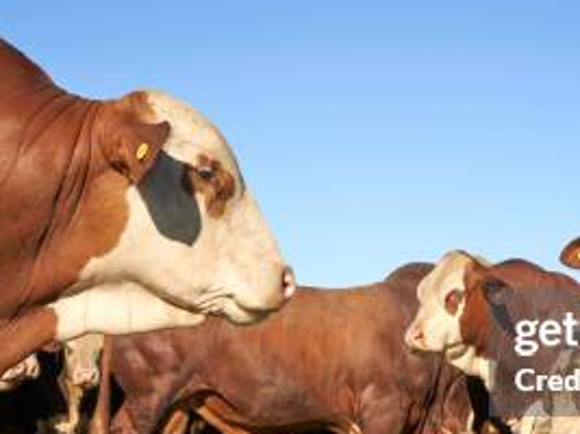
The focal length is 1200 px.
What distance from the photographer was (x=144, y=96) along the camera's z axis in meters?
5.58

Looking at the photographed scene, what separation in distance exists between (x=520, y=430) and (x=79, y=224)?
23.6 feet

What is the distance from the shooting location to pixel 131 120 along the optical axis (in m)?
5.35

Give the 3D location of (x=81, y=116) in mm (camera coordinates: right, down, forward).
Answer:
(-924, -450, 5401)

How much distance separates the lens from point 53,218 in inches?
210

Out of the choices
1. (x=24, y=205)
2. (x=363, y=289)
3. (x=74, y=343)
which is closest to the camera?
(x=24, y=205)

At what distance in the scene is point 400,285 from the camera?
1529 centimetres

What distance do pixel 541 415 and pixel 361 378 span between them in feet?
10.9

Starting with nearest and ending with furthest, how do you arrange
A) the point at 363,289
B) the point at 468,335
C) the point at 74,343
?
the point at 468,335
the point at 363,289
the point at 74,343

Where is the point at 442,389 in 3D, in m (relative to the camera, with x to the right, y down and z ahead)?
(1.91, 2.17, 14.98)

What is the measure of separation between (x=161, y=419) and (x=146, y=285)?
9681 mm

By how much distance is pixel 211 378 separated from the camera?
14428 millimetres

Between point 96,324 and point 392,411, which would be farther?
point 392,411

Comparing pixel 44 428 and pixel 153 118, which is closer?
pixel 153 118

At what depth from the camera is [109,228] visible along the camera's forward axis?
5.36m

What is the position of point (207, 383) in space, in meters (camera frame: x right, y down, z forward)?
(-0.98, 1.99, 14.46)

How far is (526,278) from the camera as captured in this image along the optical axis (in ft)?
43.3

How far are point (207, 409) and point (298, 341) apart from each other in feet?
4.96

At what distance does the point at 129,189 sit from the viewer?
536 centimetres

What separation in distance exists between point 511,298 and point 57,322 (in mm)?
7796

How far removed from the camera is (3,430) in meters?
16.7

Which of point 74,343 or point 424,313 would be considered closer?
point 424,313

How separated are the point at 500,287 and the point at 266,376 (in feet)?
11.3
